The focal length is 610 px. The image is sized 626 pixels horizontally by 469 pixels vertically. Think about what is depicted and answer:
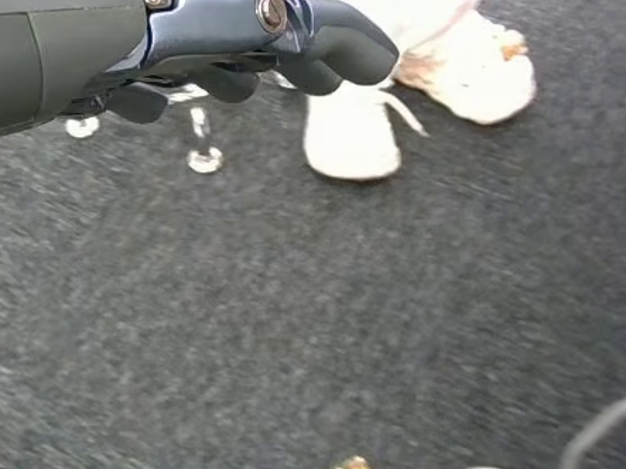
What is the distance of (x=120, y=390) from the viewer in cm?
74.7

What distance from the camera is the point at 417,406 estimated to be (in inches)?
30.14

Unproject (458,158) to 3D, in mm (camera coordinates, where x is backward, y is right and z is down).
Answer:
(-978, 219, -116)

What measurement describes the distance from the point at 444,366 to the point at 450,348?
0.090ft

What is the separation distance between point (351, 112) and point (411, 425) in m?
0.441

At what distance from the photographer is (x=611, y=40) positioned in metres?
1.139

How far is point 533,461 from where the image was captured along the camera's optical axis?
74.0 cm

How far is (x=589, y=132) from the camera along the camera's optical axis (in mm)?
1021

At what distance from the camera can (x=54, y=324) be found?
2.592 feet

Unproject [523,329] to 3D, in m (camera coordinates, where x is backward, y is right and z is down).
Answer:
(-0.829, 0.270, 0.125)

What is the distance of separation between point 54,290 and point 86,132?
296 mm

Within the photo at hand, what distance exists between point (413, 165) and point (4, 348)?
65.0cm

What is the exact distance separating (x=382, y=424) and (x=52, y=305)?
0.464 m

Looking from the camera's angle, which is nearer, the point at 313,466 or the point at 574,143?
the point at 313,466

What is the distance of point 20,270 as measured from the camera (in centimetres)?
83.1

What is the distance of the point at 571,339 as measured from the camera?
0.825 meters

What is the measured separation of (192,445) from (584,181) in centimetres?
68.6

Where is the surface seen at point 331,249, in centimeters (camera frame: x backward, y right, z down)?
(-87.7, 2.3, 2.1)

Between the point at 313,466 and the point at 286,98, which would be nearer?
the point at 313,466

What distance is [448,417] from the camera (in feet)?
2.493
